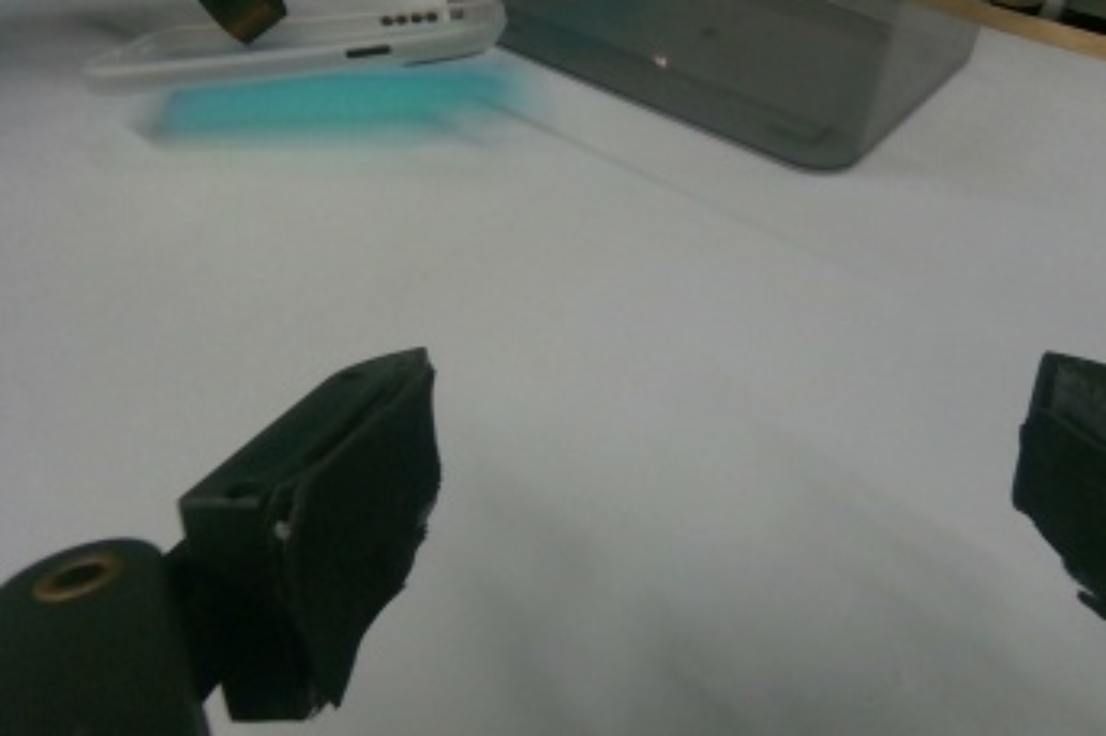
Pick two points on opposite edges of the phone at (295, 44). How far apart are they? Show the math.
Actual size ~ 16.1 cm
Edge pixels: (87, 66), (503, 24)
Size in pixels = sqrt((503 - 87)**2 + (66 - 24)**2) = 418 px
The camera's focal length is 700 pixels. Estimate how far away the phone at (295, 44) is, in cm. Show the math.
Depth = focal length * actual size / size in pixels = 700 * 16.1 / 418 = 27.0 cm
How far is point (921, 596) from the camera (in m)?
0.15
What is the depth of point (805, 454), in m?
0.18
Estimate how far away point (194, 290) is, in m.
0.21
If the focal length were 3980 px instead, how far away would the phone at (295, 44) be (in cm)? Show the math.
Depth = focal length * actual size / size in pixels = 3980 * 16.1 / 418 = 153.3 cm
